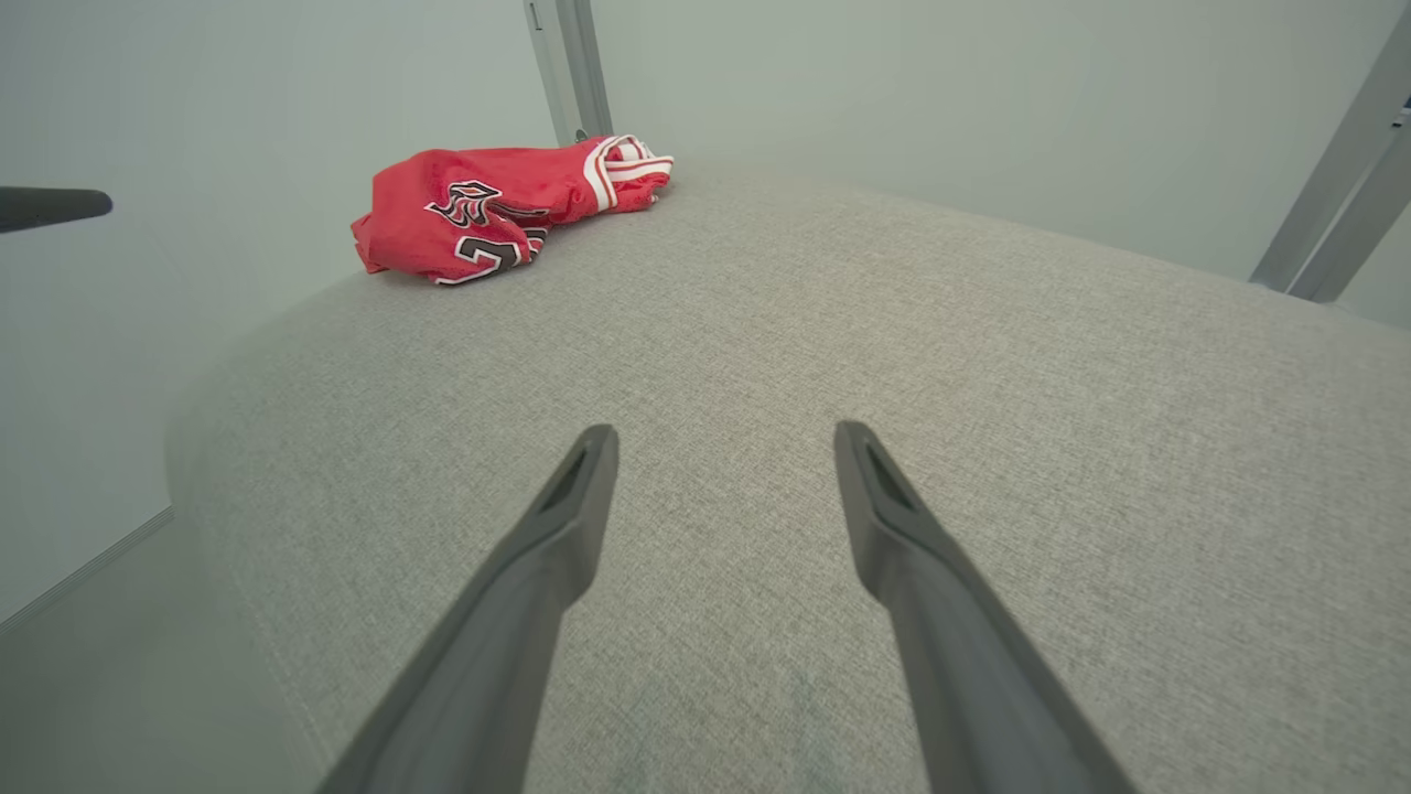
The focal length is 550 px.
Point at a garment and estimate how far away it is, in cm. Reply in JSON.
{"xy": [467, 205], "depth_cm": 37.1}
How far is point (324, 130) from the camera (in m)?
0.643
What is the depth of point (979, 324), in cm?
27.9
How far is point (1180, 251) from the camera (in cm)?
55.2
